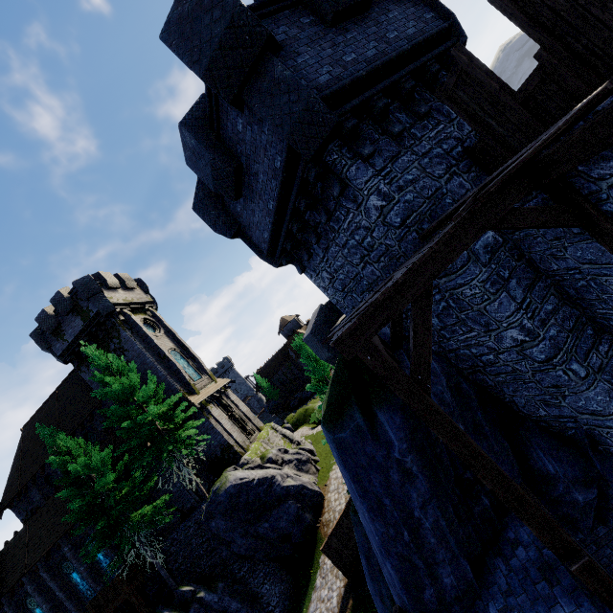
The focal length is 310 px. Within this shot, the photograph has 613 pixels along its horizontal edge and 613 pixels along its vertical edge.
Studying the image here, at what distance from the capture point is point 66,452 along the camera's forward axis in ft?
65.5

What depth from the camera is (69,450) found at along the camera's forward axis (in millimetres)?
20141

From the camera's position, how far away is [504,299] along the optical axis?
18.7ft

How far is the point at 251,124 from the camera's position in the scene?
6.41m

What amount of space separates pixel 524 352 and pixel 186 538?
25.8m

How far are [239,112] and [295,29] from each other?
189 cm

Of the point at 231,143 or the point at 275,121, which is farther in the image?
the point at 231,143

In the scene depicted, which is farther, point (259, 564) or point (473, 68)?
point (259, 564)

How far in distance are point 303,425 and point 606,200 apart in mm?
40536

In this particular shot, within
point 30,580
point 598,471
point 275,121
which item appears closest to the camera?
point 275,121

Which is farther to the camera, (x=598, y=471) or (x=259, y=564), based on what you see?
(x=259, y=564)

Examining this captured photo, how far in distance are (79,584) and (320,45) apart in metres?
37.3

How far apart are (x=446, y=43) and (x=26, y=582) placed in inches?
1643

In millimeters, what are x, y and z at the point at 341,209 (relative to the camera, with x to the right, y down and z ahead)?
(788, -2192, 6910)

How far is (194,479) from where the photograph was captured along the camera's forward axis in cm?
1991

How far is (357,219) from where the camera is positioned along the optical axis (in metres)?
6.76

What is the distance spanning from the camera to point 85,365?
2655 cm

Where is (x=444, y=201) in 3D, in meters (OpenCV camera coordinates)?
(2.78, -2.10, 6.15)

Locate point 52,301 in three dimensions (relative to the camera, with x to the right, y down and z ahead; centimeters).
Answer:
(-2113, -44, 2547)

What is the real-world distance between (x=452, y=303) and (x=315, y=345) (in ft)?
20.9

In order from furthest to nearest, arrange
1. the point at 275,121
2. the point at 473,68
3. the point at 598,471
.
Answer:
the point at 598,471, the point at 275,121, the point at 473,68

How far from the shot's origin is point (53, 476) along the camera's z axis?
27.8m

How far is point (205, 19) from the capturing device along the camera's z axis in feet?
17.7
